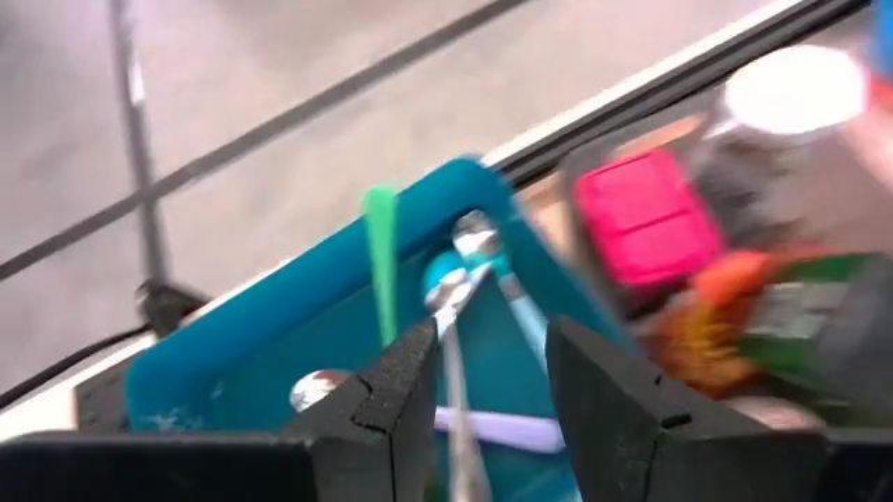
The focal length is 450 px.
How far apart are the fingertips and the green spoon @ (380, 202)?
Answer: 171 mm
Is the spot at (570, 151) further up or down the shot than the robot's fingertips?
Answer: up
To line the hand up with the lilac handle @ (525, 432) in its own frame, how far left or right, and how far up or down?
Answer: 33 mm to the right, then 131 mm down
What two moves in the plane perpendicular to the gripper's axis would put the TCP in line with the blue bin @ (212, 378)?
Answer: 175 mm to the left, then 131 mm down
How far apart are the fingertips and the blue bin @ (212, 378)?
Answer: 275 mm
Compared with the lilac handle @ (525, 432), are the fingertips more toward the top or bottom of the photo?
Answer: top
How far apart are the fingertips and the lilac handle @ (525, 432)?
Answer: 178 mm
